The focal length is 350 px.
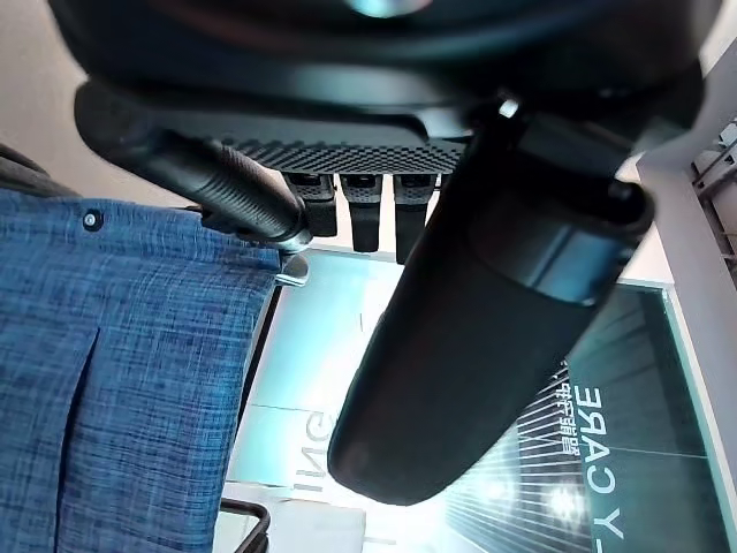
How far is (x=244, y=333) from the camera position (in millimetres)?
233

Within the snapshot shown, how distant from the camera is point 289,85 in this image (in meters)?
0.051

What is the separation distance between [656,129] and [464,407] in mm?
51

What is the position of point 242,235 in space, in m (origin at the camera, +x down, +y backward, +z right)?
(-0.022, -0.144, -0.059)

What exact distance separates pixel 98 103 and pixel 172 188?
26 mm

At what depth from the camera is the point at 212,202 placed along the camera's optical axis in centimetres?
11.0

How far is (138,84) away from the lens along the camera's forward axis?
51mm

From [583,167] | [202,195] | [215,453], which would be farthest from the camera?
[215,453]

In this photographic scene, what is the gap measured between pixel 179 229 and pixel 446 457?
0.809ft

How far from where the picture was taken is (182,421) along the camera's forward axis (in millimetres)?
221

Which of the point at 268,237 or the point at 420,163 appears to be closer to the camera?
the point at 420,163

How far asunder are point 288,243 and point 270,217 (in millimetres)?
25

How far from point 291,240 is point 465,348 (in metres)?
0.112

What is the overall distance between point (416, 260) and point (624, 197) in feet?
0.107

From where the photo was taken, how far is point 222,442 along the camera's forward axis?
8.73 inches

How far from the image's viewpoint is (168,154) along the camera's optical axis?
0.087m

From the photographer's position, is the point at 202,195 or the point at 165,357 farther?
the point at 165,357

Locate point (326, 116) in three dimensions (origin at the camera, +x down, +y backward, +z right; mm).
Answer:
(-27, -55, -9)

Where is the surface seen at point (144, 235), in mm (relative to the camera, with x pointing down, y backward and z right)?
(-38, -247, -171)

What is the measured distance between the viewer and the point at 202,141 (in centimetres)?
9.5

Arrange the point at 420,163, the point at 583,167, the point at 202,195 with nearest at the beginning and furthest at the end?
the point at 583,167 < the point at 420,163 < the point at 202,195

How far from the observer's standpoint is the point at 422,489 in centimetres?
7.1

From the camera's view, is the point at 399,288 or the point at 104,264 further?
the point at 104,264
